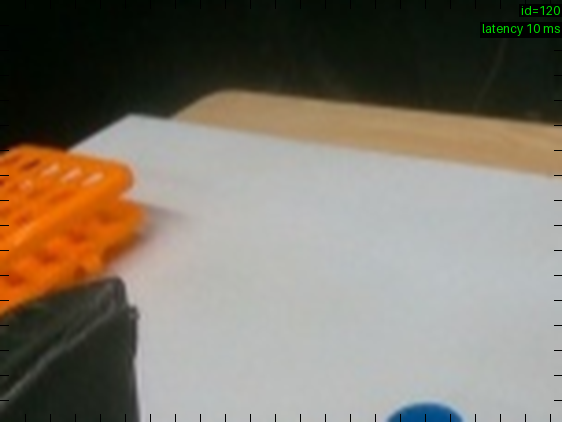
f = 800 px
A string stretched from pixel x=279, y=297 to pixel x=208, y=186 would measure 0.16 m.
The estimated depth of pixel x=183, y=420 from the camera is 0.37 m.
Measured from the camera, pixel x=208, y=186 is 0.56 m away.
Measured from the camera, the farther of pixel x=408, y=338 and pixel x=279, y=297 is pixel x=279, y=297.
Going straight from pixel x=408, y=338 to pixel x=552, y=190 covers 0.14 m.
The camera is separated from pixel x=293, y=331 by 0.40 m.
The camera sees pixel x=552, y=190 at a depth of 0.44 m.
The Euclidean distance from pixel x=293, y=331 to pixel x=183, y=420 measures 0.07 m.
